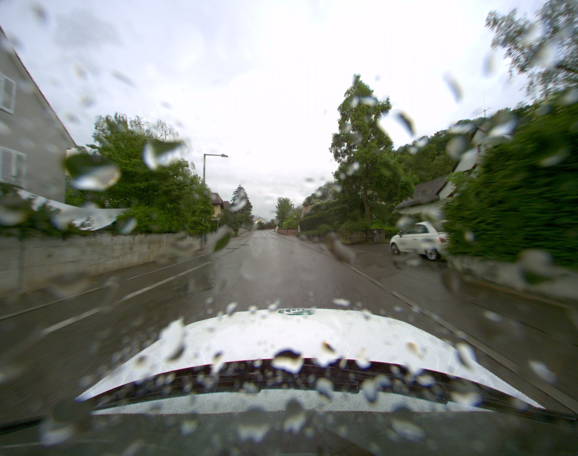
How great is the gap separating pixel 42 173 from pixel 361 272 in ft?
46.6

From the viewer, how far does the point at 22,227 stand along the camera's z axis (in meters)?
5.46

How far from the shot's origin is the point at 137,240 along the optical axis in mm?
9703

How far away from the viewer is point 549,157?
11.8ft

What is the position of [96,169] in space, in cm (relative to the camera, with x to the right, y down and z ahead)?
(-896, -255, 984)

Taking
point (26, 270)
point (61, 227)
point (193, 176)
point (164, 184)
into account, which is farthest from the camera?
point (193, 176)

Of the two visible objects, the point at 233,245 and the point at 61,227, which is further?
the point at 233,245

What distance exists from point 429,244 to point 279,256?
23.4 ft

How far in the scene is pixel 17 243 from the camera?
5338 mm

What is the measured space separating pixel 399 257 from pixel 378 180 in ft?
35.1

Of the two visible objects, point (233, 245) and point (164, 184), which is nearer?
point (164, 184)

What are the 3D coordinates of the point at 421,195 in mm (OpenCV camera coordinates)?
(17392, -4162, 29346)

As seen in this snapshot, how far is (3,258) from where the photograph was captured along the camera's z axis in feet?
16.5

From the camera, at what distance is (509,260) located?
4705mm

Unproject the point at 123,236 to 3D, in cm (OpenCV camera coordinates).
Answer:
(-697, 40, 887)

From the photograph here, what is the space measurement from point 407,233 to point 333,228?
11133 millimetres

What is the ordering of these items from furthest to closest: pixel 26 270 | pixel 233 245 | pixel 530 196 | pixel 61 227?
pixel 233 245, pixel 61 227, pixel 26 270, pixel 530 196

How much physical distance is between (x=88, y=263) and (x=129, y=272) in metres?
1.30

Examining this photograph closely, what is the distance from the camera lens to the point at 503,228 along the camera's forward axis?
4703 millimetres

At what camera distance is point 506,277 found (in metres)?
4.80

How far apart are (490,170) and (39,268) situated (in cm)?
1182

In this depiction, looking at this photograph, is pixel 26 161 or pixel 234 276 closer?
pixel 234 276

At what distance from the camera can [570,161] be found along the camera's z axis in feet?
11.4
